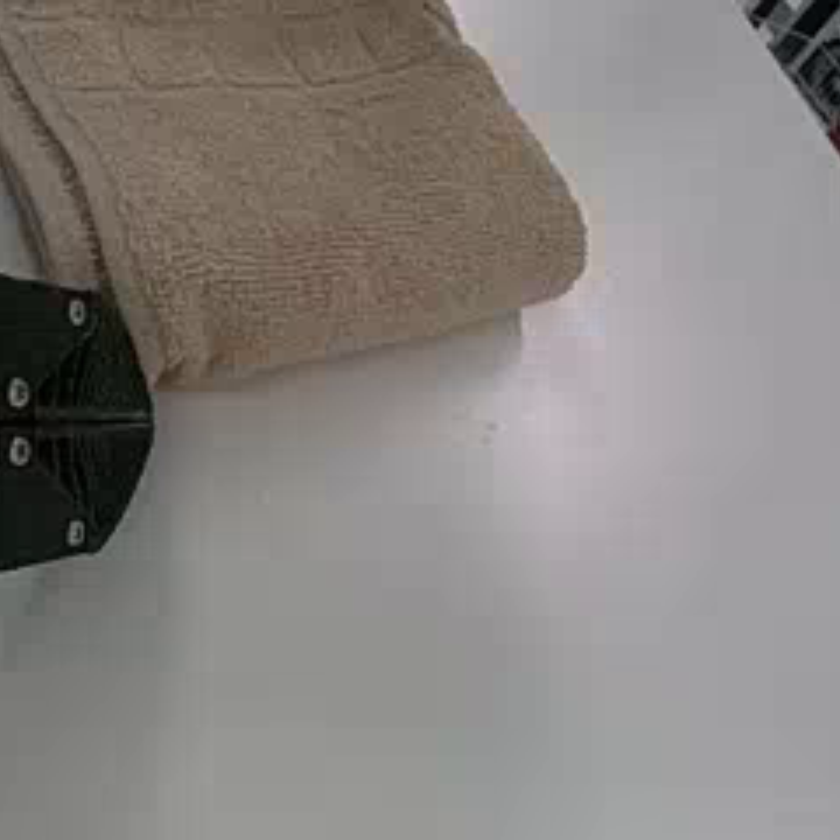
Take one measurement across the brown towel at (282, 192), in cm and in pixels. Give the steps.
Actual size ≈ 17.6 cm
Edge pixels: (19, 192), (565, 192)
Size in pixels = 565 - 19 = 546 px
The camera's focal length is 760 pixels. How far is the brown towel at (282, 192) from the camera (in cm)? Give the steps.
Depth = focal length · actual size / size in pixels = 760 · 17.6 / 546 = 24.5 cm
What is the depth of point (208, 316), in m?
0.207
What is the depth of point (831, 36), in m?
1.913
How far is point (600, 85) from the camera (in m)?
0.422
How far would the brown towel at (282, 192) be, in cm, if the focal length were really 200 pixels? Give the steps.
Depth = focal length · actual size / size in pixels = 200 · 17.6 / 546 = 6.4 cm
